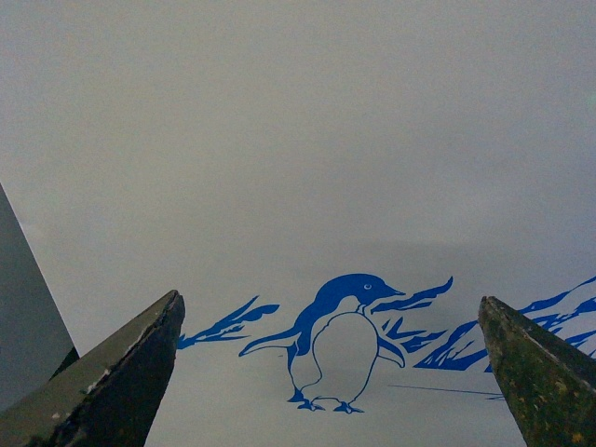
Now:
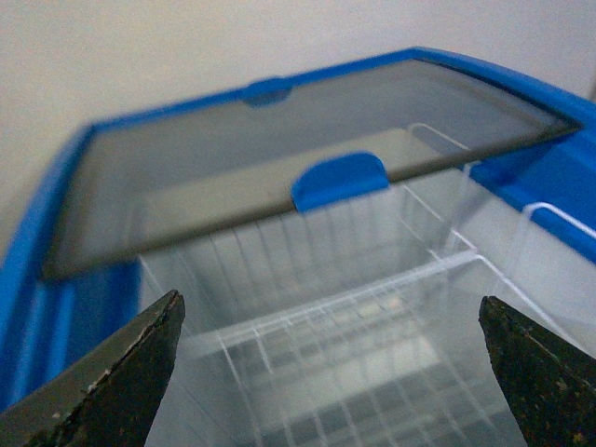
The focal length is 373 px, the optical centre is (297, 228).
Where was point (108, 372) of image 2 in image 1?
on the gripper
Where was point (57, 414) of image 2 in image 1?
on the gripper
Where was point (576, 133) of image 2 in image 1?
out of view
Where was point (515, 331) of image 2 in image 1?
on the gripper
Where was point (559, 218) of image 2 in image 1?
out of view
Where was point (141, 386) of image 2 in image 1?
on the gripper
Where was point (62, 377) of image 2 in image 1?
on the gripper
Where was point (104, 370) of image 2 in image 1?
on the gripper
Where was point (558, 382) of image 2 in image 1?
on the gripper
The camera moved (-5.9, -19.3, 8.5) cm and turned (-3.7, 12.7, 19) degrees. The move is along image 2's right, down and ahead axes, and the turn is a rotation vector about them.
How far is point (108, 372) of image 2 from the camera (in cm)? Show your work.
Match in image 1: it moves with the camera, so can't triangulate
Depth by eye ≈ 6.8 cm
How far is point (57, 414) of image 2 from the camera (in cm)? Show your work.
Match in image 1: it moves with the camera, so can't triangulate
Depth by eye ≈ 5.9 cm
